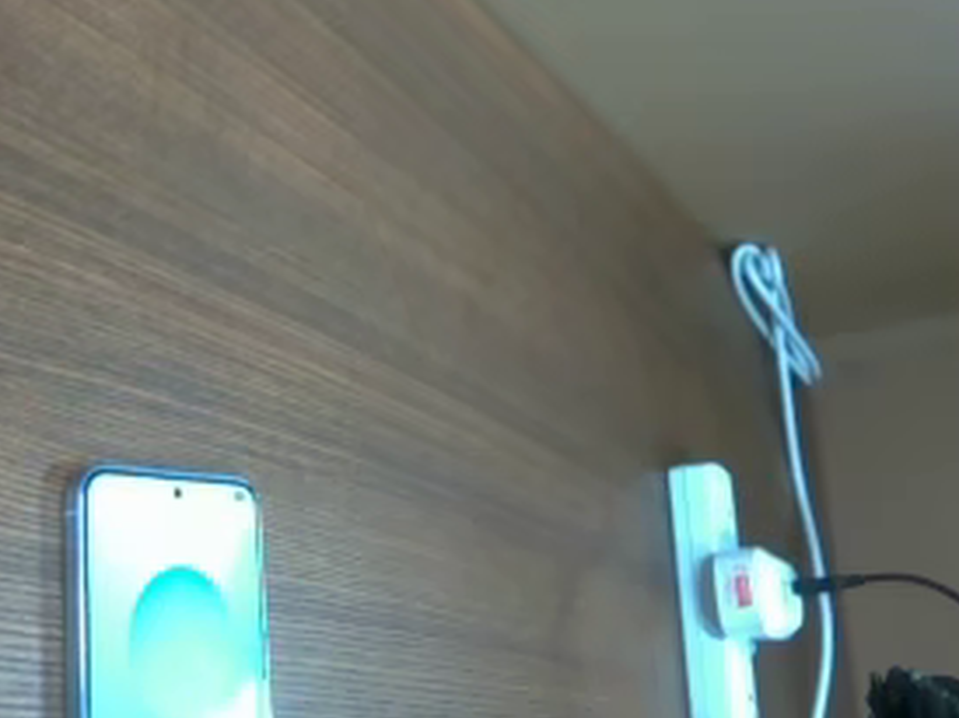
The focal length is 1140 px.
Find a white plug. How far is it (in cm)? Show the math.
Location: (754, 579)
Opposite edges: (748, 549), (763, 639)
Size in pixels = √((763 − 748)² + (639 − 549)²) = 91 px
Physical size ≈ 4.9 cm
Depth = focal length × physical size ÷ size in pixels = 1140 × 4.9 ÷ 91 = 61.4 cm
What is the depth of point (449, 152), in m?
0.533
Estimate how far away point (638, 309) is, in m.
0.704
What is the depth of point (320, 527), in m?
0.386
